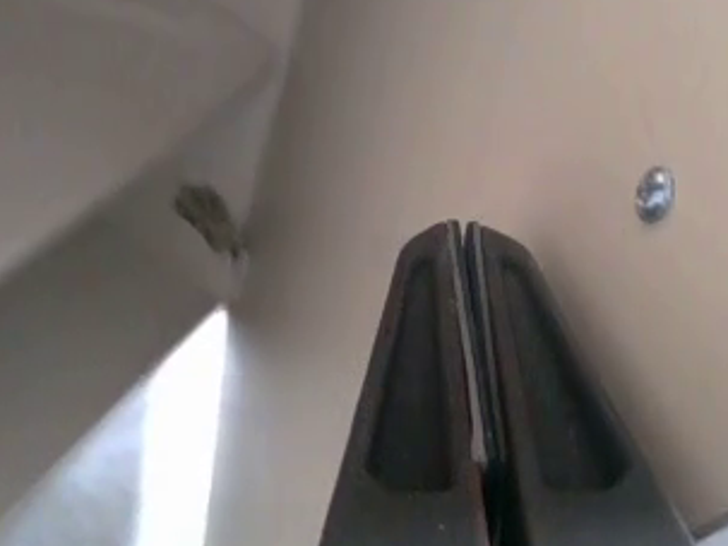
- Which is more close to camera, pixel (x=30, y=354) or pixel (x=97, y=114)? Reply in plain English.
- Pixel (x=97, y=114), it seems.
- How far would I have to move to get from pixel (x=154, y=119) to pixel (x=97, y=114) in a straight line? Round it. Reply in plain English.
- Approximately 0.03 m.
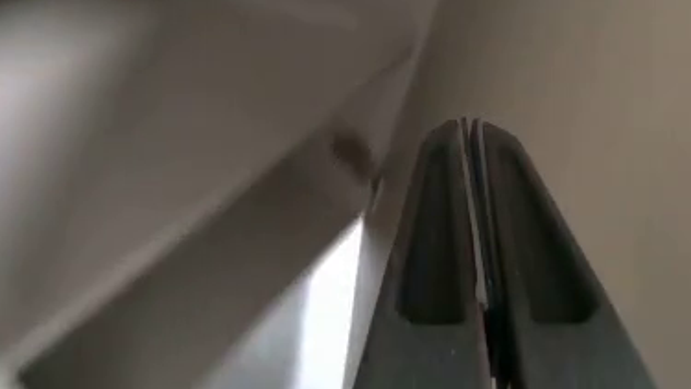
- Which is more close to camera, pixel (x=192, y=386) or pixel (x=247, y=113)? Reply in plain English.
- Pixel (x=247, y=113), it seems.
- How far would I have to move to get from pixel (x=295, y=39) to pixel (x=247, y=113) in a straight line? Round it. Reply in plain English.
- Approximately 0.09 m.
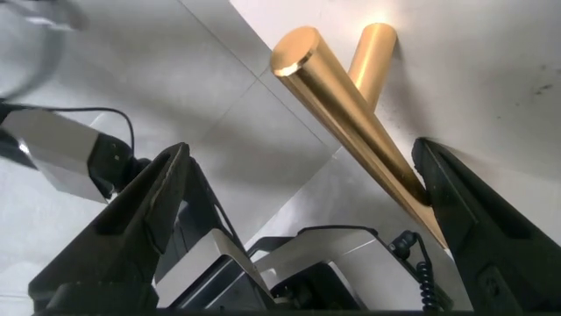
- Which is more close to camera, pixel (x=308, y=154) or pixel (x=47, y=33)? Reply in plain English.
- Pixel (x=47, y=33), it seems.
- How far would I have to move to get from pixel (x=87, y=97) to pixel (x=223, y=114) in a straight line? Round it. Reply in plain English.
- Approximately 0.27 m.
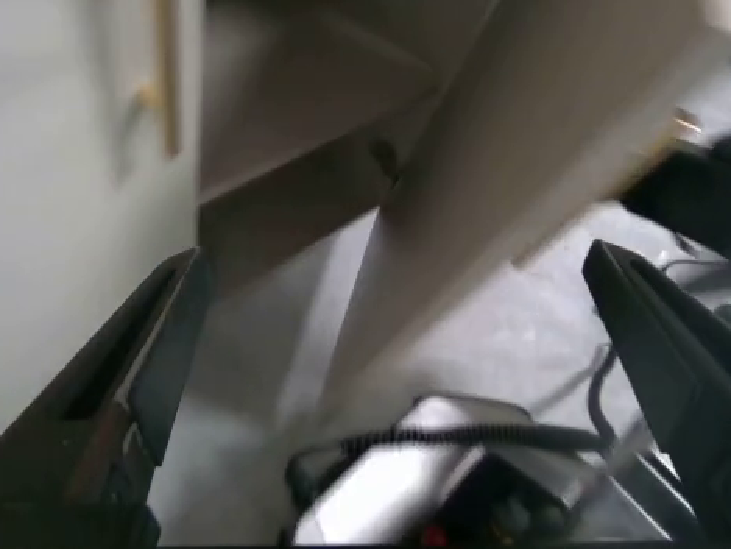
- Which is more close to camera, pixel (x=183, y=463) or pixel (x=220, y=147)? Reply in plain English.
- Pixel (x=220, y=147), it seems.
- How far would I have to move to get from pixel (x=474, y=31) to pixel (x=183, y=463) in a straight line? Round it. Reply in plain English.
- Approximately 0.68 m.
